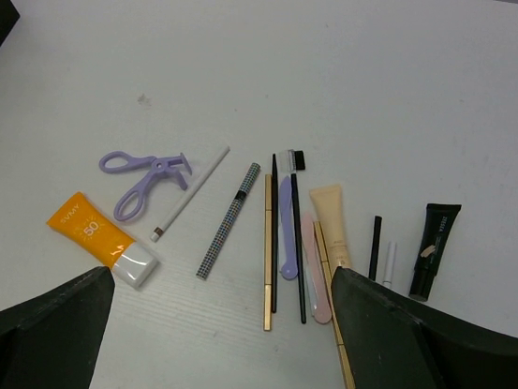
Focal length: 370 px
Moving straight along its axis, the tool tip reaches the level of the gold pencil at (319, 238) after 13.4 centimetres.
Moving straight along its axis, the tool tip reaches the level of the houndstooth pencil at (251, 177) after 19.5 centimetres.
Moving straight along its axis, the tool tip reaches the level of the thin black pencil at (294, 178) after 19.5 centimetres.
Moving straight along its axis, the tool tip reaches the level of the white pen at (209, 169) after 20.8 centimetres.
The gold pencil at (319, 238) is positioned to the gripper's right.
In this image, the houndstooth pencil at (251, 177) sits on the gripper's right.
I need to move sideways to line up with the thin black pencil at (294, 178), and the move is 7.3 centimetres right.
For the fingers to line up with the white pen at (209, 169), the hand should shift 1.2 centimetres left.
